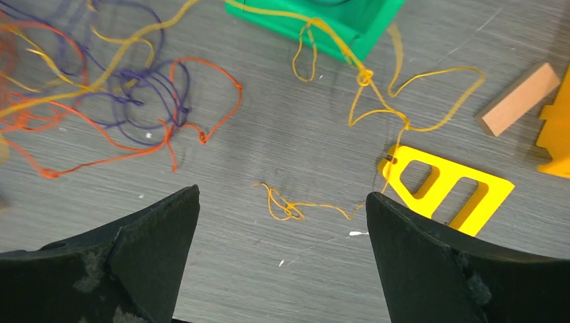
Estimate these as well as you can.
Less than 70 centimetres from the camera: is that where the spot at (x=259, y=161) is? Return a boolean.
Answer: True
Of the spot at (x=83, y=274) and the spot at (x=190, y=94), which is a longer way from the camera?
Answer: The spot at (x=190, y=94).
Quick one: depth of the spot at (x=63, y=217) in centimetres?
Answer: 29.1 centimetres.
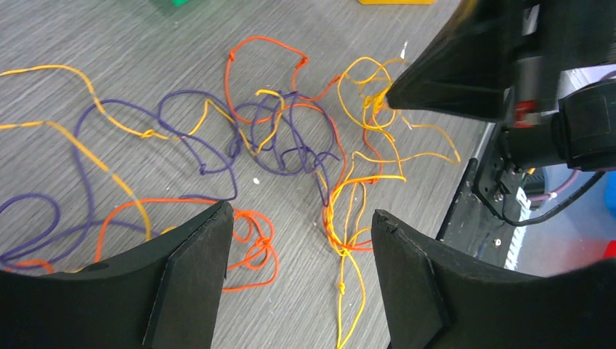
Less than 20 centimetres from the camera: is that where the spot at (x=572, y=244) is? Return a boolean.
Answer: False
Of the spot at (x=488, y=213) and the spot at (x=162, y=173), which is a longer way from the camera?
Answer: The spot at (x=488, y=213).
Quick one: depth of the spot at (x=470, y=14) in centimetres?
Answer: 16.2 centimetres.
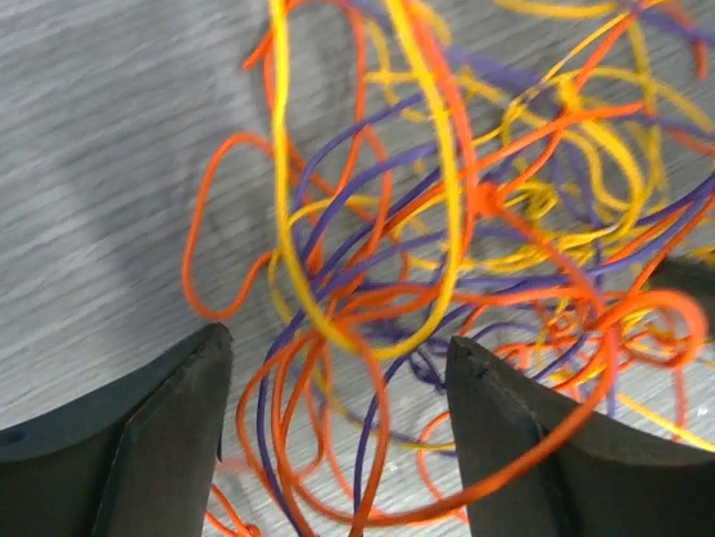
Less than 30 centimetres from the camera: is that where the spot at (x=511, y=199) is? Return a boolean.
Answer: True
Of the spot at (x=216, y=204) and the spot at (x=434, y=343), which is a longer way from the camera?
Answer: The spot at (x=434, y=343).
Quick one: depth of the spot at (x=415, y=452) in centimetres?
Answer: 18.0 centimetres.
